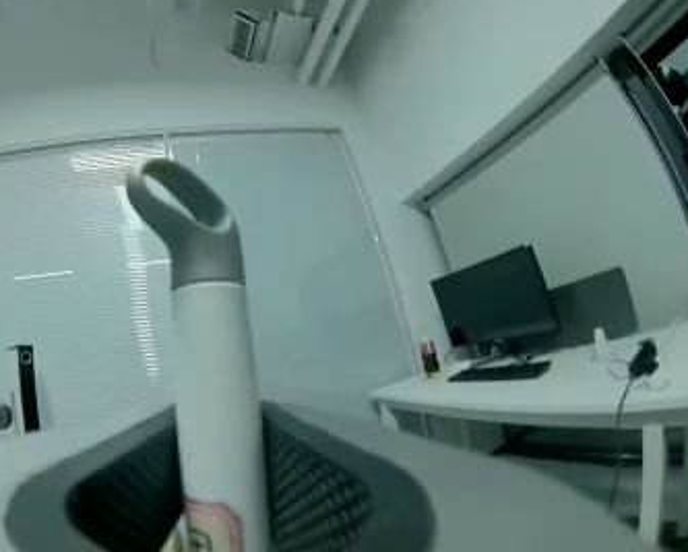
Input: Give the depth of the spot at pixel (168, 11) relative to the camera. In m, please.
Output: 1.65m
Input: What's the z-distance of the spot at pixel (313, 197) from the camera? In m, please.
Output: 1.77m
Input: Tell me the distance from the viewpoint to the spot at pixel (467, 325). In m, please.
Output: 1.59m
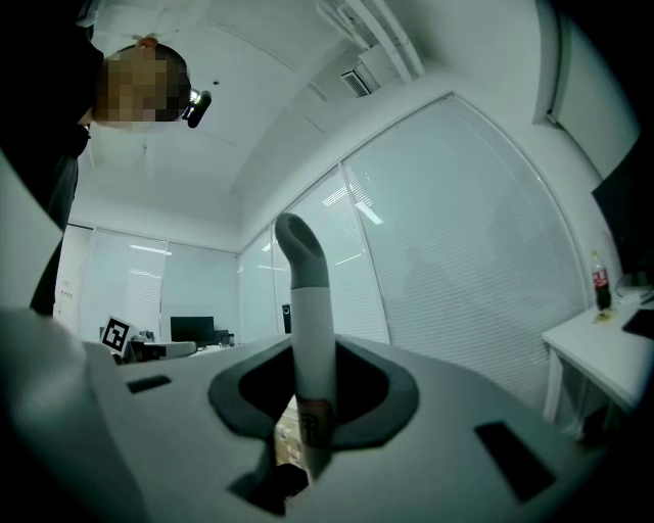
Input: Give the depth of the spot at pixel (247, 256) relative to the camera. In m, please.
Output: 2.28m
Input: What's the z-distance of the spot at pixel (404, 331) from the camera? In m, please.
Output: 0.78m
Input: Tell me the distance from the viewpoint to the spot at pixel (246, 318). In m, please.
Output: 2.07m
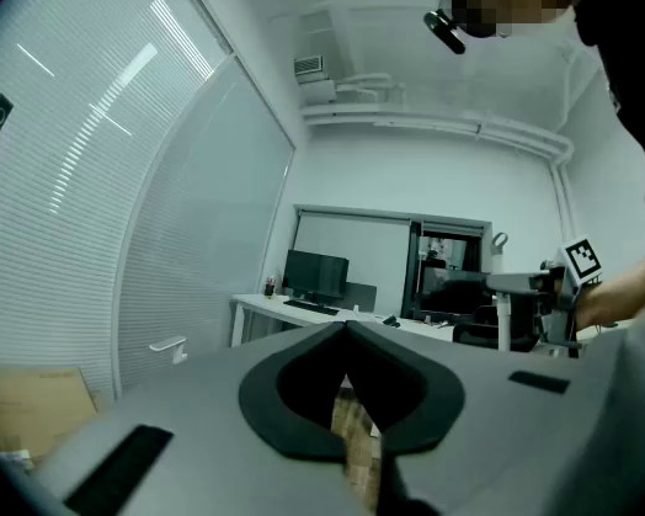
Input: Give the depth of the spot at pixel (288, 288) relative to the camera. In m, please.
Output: 1.93m
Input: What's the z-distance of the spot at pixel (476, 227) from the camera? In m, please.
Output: 1.56m
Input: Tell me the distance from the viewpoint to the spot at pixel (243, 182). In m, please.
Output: 1.32m
